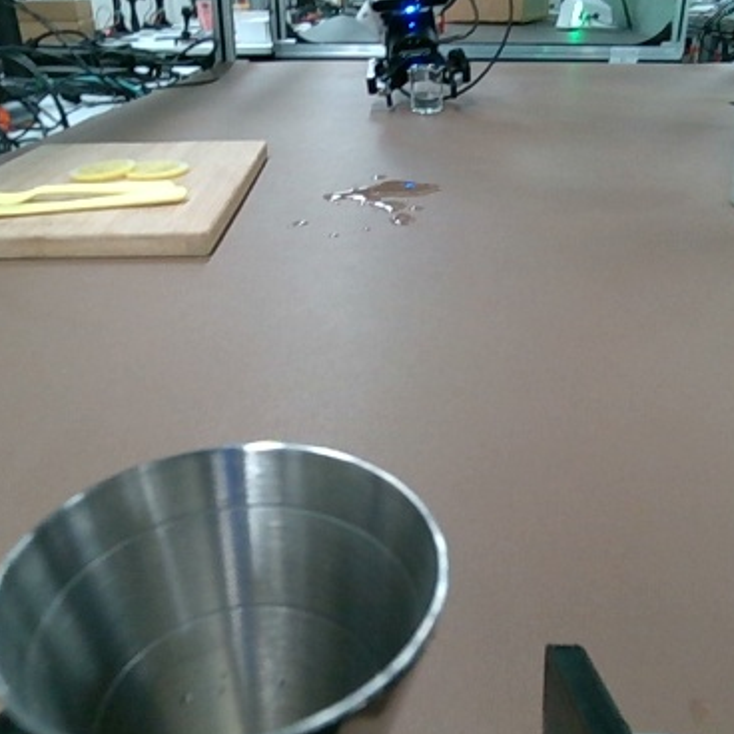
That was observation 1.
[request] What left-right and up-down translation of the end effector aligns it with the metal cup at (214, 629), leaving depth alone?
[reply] Move 0.016 m to the left and 0.023 m up to align with the metal cup at (214, 629).
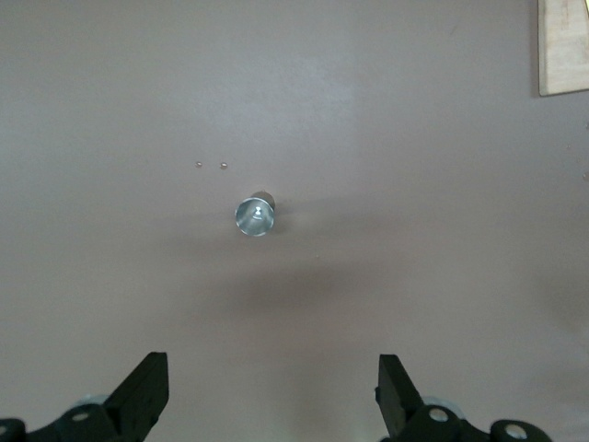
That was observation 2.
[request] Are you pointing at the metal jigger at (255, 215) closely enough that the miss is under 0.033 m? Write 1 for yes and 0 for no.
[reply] 0
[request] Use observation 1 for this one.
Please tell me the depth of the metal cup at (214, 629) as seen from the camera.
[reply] Depth: 0.126 m.
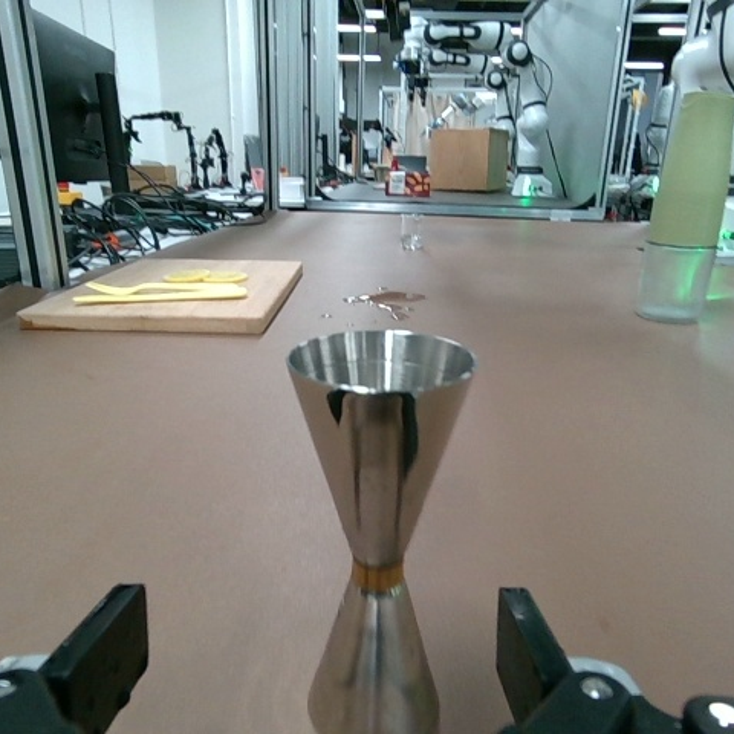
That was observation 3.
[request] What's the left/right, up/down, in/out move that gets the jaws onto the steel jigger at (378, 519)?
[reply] Head 0.014 m to the right, 0.028 m up and 0.016 m back.
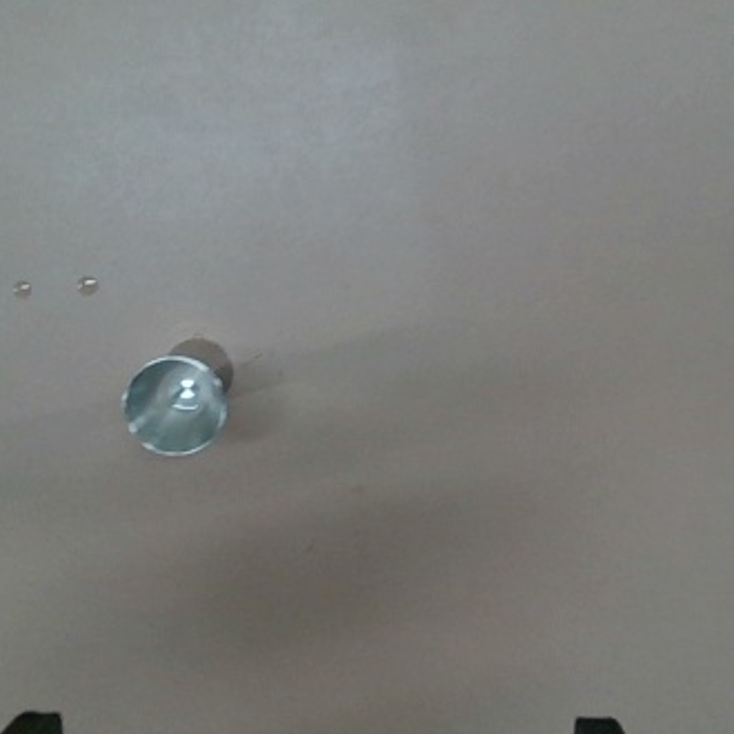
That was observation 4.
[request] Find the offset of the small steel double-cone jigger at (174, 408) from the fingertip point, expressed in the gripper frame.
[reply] The small steel double-cone jigger at (174, 408) is 0.087 m to the left, 0.039 m up and 0.251 m forward.
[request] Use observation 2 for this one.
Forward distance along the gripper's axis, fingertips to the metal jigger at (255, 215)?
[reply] Close to 0.283 m.
